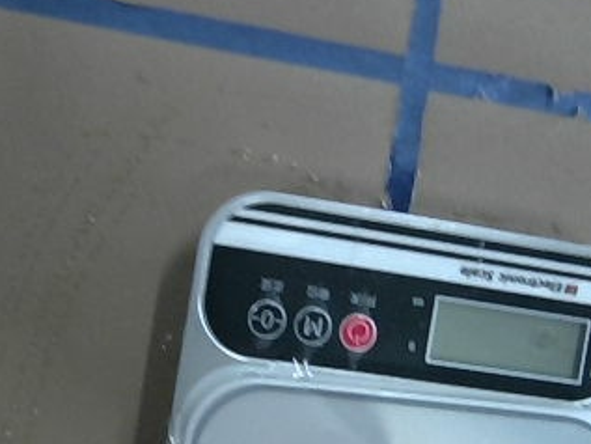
pixel (319, 280) depth estimate = 26.8 cm.
sensor-to-pixel (379, 168) distance = 29.4 cm.
pixel (547, 353) observed depth = 28.4 cm.
distance from camera to pixel (321, 217) = 26.9 cm.
pixel (60, 187) camera depth = 27.0 cm.
range to pixel (176, 282) = 27.6 cm.
camera-to-pixel (301, 349) distance = 26.5 cm.
